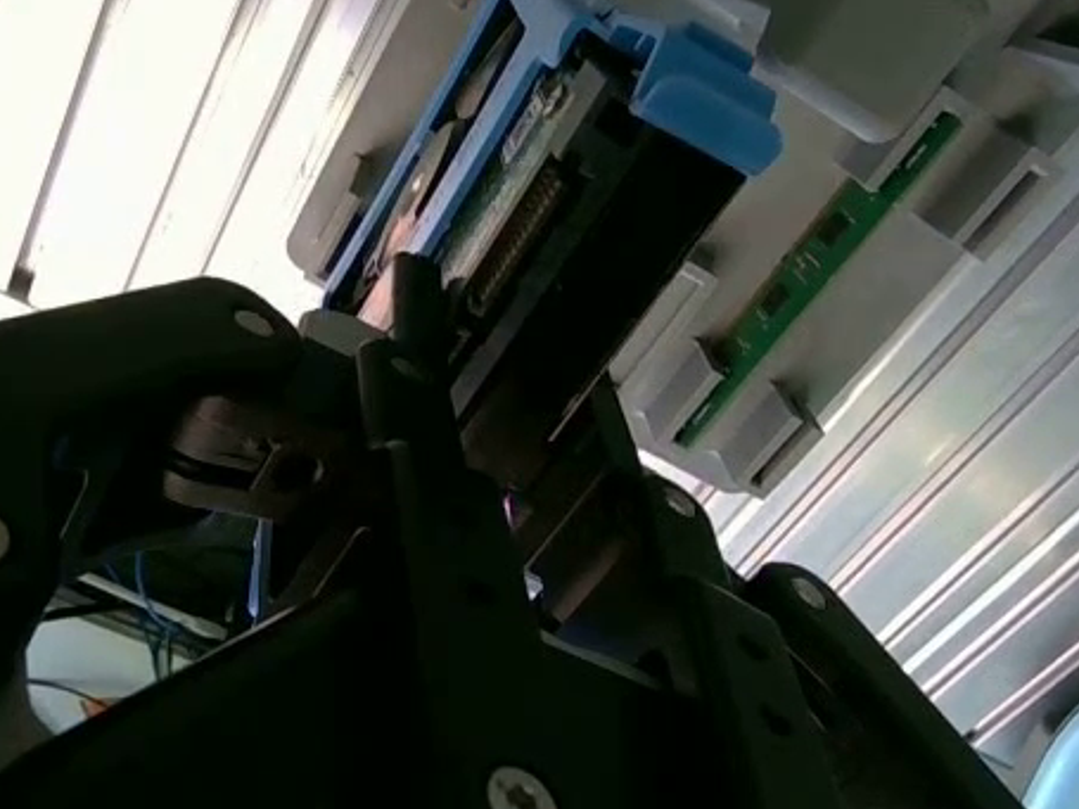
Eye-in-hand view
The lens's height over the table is 325 mm.
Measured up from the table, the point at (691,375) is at 22 mm.
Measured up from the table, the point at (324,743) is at 276 mm.
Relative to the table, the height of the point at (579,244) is 202 mm.
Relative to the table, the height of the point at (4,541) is 270 mm.
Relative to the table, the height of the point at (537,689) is 270 mm.
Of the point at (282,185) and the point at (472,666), the point at (282,185) is lower.
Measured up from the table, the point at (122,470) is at 241 mm.
